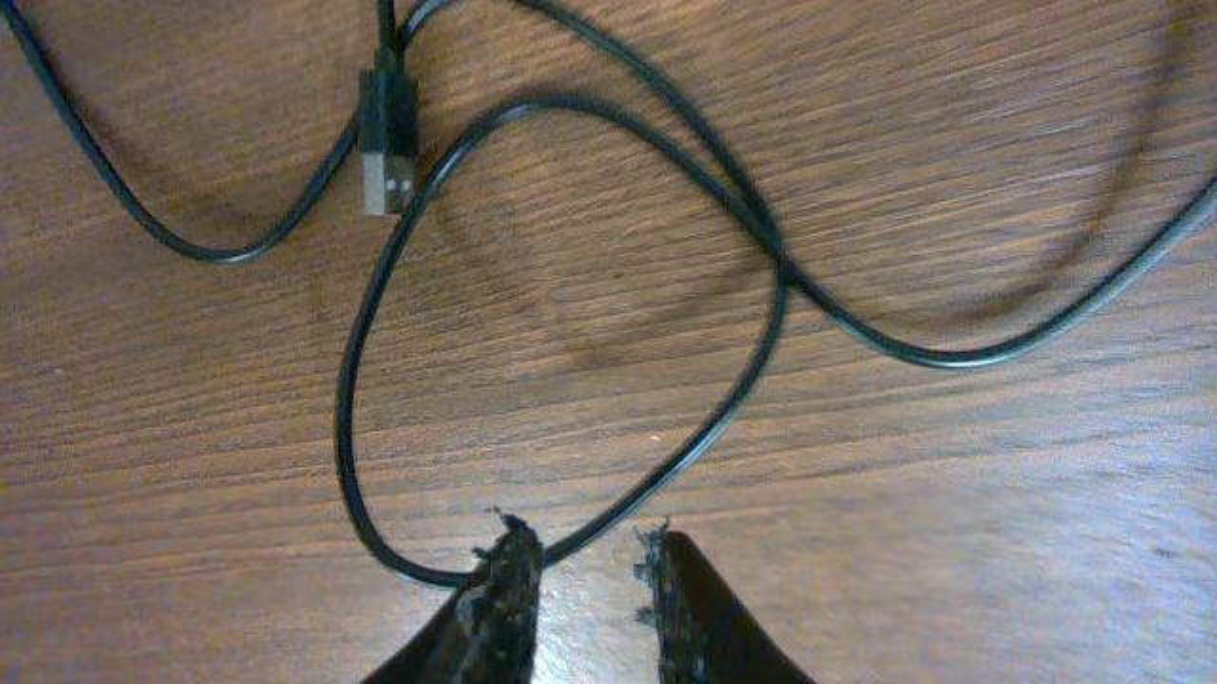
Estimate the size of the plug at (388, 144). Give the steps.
Real size ≈ 3.6 cm
Edges: (388, 48), (388, 213)
Apparent size = 213 − 48 = 165 px
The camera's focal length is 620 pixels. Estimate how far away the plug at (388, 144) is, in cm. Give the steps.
Distance = focal length × real size ÷ apparent size = 620 × 3.6 ÷ 165 = 13.5 cm
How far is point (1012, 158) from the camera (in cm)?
11.7
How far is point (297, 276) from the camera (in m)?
0.160
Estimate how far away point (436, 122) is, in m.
0.142
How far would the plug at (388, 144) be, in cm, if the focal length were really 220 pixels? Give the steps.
Distance = focal length × real size ÷ apparent size = 220 × 3.6 ÷ 165 = 4.8 cm
